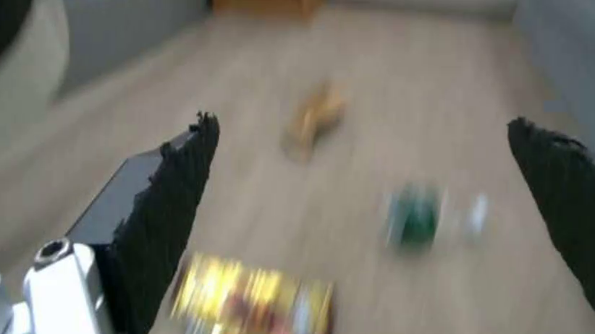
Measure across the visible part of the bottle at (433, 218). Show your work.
Real span ≈ 16.5 cm
Edge pixels: (385, 214), (485, 223)
Span in the image = √((485 - 385)² + (223 - 214)²) = 100 px
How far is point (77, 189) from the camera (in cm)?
63.4
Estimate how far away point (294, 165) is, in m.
0.698
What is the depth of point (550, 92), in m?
0.923
